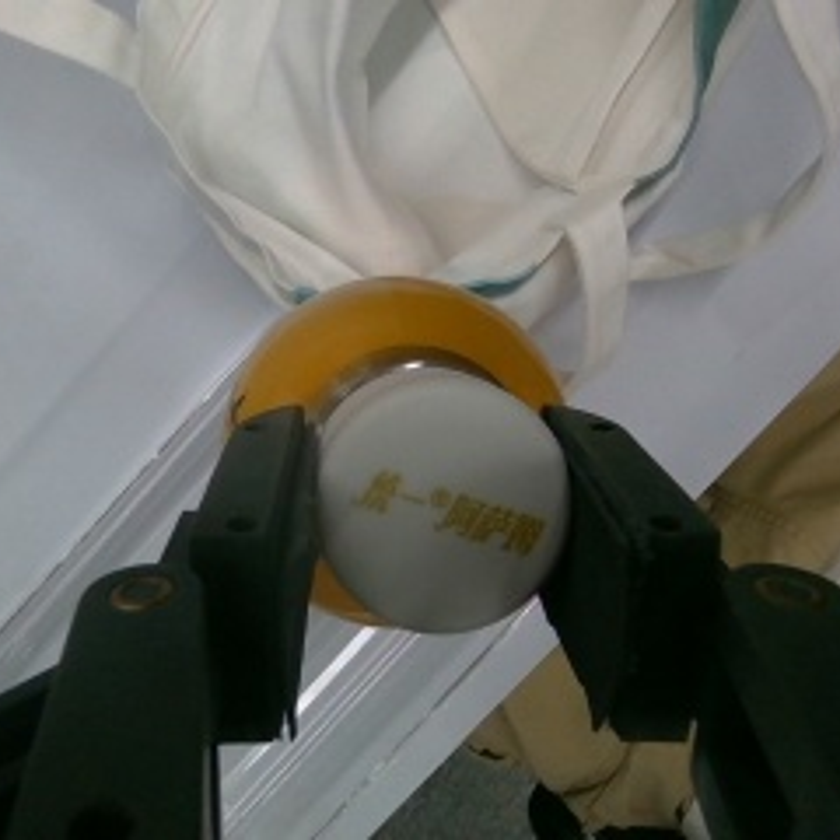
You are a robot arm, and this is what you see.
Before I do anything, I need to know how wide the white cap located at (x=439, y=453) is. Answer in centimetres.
The white cap located at (x=439, y=453): about 2.8 cm.

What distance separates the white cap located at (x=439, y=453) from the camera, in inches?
The white cap located at (x=439, y=453) sits about 3.5 in away.

